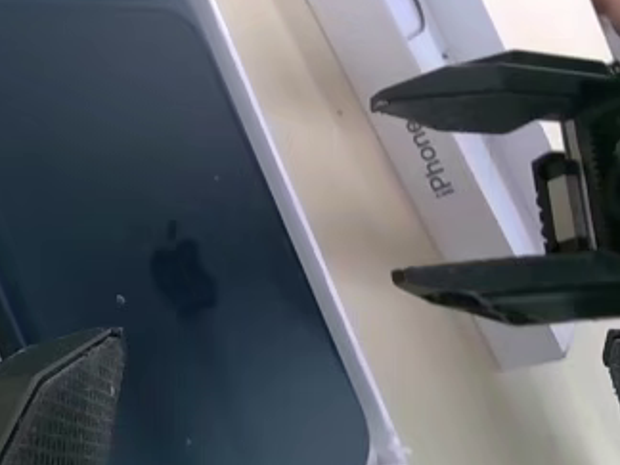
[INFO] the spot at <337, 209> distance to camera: 0.286 meters
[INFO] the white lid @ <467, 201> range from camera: 0.317 meters
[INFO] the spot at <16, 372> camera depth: 0.078 meters
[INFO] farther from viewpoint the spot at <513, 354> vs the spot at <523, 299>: The spot at <513, 354>
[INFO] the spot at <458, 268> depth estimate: 0.196 meters
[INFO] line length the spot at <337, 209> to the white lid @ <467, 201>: 0.063 meters
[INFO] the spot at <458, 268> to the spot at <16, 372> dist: 0.137 meters
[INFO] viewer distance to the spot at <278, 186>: 0.212 meters
